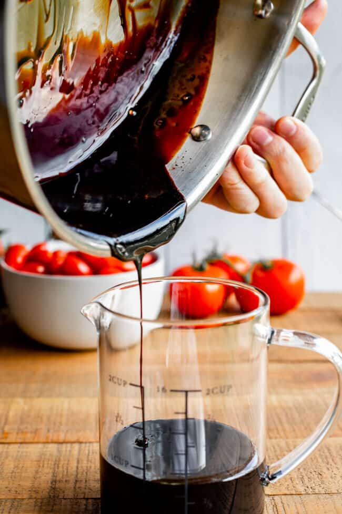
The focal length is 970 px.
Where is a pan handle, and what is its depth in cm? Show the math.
Position in the image: (314, 81)
Endpoints: (269, 170), (314, 38)
Size in the image = sqrt((314 - 269)^2 + (170 - 38)^2) = 139 px
Real size: about 8.5 cm
Depth = focal length * real size / size in the image = 970 * 8.5 / 139 = 59.3 cm
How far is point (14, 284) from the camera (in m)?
0.715
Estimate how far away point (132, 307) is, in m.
0.504
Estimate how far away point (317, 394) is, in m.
0.644
